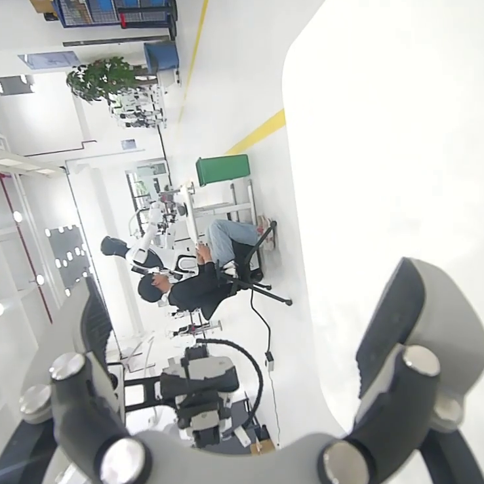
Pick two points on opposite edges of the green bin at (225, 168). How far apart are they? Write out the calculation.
True size ≈ 47.0 cm
Edge pixels: (197, 172), (248, 165)
Size in the image = √((248 − 197)² + (172 − 165)²) = 51 px
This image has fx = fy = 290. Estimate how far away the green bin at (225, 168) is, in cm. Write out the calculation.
Distance from the camera = focal length × true size ÷ size in the image = 290 × 47.0 ÷ 51 = 267.3 cm
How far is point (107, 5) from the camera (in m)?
4.047
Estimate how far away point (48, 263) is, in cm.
699.2
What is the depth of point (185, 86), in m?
4.685
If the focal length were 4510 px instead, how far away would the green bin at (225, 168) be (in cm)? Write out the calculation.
Distance from the camera = focal length × true size ÷ size in the image = 4510 × 47.0 ÷ 51 = 4156.3 cm
